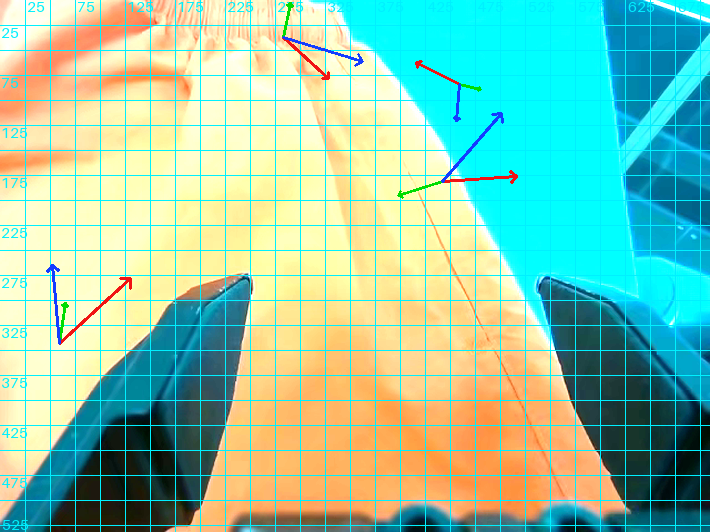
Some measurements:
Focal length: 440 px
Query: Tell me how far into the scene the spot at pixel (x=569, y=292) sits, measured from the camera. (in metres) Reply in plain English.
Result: Seen from the camera, the spot at pixel (x=569, y=292) lies at a depth of 0.092m.
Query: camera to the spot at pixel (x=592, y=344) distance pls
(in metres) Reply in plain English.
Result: From the viewpoint of this photo, the spot at pixel (x=592, y=344) is 0.082m away.
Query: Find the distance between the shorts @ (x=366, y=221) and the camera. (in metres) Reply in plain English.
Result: The shorts @ (x=366, y=221) is at a depth of 0.156m.
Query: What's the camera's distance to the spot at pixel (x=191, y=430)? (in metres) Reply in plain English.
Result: The depth of the spot at pixel (x=191, y=430) is 0.068m.
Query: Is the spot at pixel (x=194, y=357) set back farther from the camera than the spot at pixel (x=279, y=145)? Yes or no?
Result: no
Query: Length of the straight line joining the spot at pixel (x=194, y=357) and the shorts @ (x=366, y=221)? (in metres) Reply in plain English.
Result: The shorts @ (x=366, y=221) lies at a distance from the spot at pixel (x=194, y=357) of about 0.097m.
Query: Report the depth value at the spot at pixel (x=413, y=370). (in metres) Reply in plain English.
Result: The estimated depth of the spot at pixel (x=413, y=370) from the camera is 0.120m.
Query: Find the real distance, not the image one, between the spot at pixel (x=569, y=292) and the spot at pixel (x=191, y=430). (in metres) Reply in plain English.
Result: Measured in 3D, the distance from the spot at pixel (x=569, y=292) to the spot at pixel (x=191, y=430) is 0.078m.
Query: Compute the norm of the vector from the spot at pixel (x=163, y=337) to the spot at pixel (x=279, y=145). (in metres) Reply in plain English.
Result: The real-world distance between the spot at pixel (x=163, y=337) and the spot at pixel (x=279, y=145) is approximately 0.106m.
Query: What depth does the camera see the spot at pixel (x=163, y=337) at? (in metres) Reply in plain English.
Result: The range from the camera to the spot at pixel (x=163, y=337) is 0.070m.
